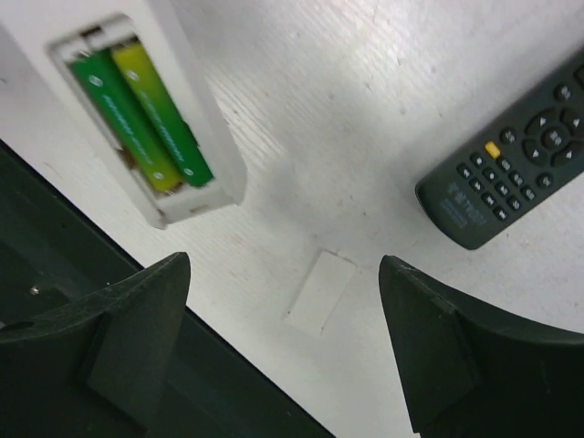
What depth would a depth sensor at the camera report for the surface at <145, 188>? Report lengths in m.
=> 0.116
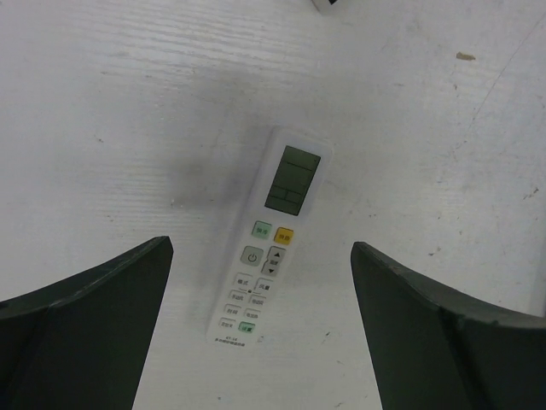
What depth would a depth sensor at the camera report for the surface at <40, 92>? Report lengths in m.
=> 0.177
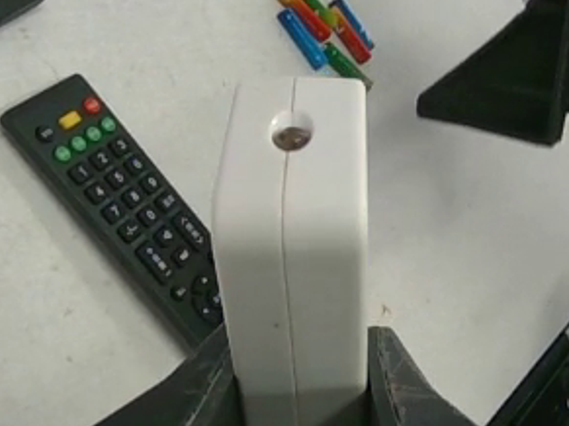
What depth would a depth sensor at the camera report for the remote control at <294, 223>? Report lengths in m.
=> 0.092
